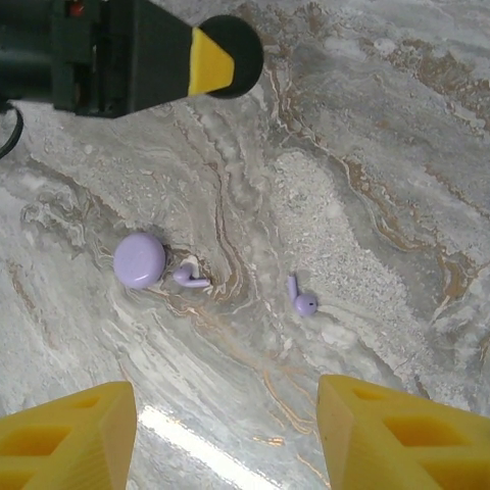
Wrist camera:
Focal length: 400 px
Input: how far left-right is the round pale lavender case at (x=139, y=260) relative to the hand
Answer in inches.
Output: To be in line with the round pale lavender case at (x=139, y=260), the fingertips should slide 3 in left.
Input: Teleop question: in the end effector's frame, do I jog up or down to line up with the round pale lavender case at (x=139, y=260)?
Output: In the gripper's frame, the vertical direction toward the round pale lavender case at (x=139, y=260) is down.
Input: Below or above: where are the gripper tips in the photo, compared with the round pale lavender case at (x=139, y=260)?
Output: The gripper tips appear below the round pale lavender case at (x=139, y=260) in the photo.
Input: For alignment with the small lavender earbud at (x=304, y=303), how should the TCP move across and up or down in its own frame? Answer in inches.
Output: The in-plane displacement from the gripper axis to the small lavender earbud at (x=304, y=303) amounts to 2 in right and 4 in down.
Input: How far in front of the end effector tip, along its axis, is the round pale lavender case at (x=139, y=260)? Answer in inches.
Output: Moving straight along its axis, the tool tip reaches the level of the round pale lavender case at (x=139, y=260) after 9 in.
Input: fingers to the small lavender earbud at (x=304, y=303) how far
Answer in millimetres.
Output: The small lavender earbud at (x=304, y=303) lies roughly 206 mm from the fingertips.
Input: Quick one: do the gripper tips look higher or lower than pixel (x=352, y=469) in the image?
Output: The gripper tips are higher in the image.
